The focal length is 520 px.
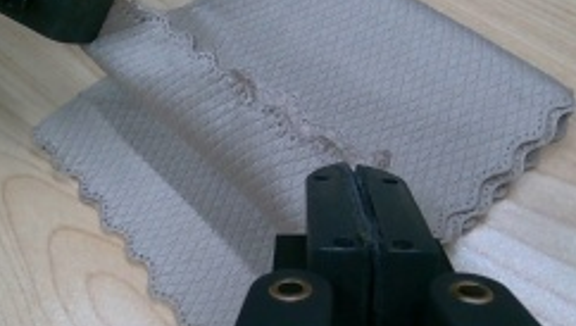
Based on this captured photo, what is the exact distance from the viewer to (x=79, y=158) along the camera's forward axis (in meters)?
0.17

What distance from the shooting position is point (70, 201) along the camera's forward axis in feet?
0.54

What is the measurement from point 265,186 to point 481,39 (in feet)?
0.31

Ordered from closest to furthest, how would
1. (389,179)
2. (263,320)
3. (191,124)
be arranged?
(263,320), (389,179), (191,124)

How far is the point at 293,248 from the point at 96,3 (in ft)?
0.33

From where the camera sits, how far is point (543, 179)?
0.14m

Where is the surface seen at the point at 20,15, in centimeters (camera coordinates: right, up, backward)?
(-7.2, 4.0, -14.5)

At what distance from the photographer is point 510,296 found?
68 mm

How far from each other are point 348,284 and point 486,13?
0.14 metres

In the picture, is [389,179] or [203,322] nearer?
[389,179]

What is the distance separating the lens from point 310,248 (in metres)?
0.07

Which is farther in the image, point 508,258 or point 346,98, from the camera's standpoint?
point 346,98

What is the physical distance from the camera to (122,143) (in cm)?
17.3

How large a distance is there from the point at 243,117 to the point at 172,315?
59 millimetres

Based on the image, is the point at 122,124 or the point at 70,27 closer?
the point at 70,27

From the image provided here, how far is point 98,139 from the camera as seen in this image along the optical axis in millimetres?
175

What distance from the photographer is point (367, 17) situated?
17.3 cm

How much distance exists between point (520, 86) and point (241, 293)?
0.318ft

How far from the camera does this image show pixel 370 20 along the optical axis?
172 mm

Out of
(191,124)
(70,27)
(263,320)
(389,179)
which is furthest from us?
(70,27)

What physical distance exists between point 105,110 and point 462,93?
0.385 feet

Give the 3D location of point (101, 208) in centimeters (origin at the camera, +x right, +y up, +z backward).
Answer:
(-5.7, -1.4, -16.0)

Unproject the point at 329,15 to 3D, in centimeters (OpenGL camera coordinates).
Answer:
(1.4, 4.9, -17.6)
